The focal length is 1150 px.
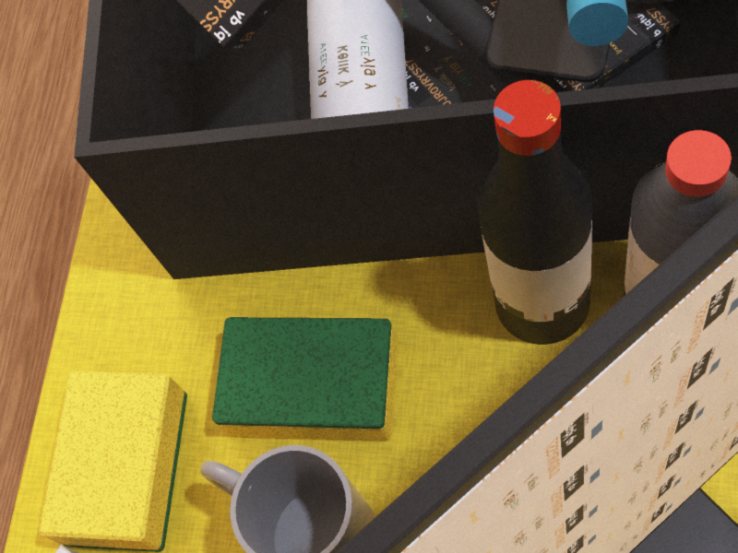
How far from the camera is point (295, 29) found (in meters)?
0.84

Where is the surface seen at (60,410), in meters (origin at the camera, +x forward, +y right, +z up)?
(0.756, -0.203, -0.088)

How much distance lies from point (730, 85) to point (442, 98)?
0.804 feet

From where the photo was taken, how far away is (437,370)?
72.3 centimetres

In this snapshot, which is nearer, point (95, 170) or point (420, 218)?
point (95, 170)

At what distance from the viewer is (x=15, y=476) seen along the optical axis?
1630 mm

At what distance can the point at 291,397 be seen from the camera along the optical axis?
0.70 metres

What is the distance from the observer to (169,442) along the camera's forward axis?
0.71m

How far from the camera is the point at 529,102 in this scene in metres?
0.52

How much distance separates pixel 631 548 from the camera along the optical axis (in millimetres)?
574

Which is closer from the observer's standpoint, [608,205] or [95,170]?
[95,170]

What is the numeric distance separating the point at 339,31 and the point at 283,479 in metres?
0.29

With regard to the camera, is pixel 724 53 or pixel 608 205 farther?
pixel 724 53

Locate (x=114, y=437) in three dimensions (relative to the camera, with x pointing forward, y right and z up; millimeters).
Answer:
(700, -154, -98)

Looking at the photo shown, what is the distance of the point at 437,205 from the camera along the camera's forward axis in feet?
2.26

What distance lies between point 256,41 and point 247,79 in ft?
0.11

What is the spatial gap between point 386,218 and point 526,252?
0.13 m
